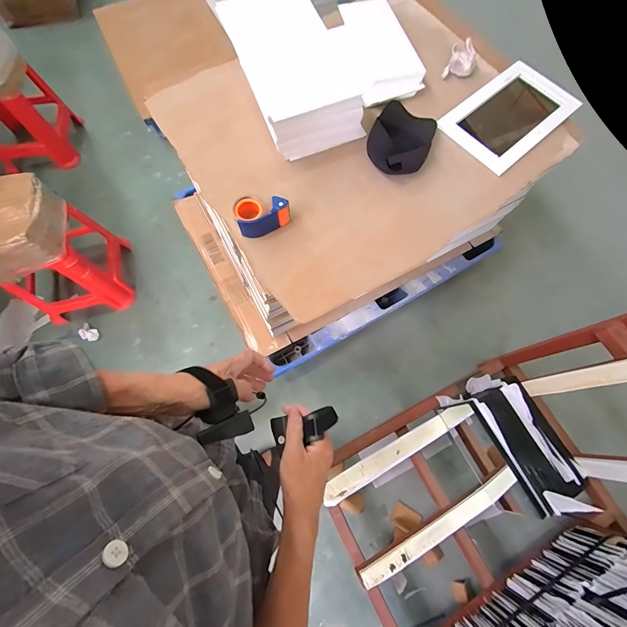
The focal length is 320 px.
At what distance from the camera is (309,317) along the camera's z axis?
812 mm

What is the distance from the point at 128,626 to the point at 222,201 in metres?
0.90

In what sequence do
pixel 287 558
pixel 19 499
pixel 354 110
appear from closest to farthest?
pixel 19 499
pixel 287 558
pixel 354 110

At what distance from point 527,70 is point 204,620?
1.59m

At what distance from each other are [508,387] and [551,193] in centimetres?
99.5

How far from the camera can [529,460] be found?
1.02 m

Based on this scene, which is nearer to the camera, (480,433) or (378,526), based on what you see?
(378,526)

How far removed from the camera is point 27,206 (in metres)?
1.03

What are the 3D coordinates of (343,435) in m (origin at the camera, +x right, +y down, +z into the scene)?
(0.124, 0.504, 1.318)

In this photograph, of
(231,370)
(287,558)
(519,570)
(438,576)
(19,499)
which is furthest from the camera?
(438,576)

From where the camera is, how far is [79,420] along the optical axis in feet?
0.90

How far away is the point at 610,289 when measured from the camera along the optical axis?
1.31 metres

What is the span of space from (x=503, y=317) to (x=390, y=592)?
1.30 meters

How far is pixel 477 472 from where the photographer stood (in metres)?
1.27

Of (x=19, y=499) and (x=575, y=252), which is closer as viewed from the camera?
(x=19, y=499)

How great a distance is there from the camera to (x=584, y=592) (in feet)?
2.87

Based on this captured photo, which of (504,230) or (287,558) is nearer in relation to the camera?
(287,558)

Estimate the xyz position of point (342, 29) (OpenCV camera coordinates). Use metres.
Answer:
(0.098, -0.948, 1.064)

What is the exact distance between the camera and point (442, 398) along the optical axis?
4.010ft

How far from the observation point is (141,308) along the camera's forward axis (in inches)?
58.77

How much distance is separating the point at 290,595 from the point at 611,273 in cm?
166.1

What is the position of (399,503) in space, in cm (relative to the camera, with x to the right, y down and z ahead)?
(36.6, 81.4, 136.2)

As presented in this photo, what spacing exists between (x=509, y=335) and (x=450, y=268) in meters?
0.48
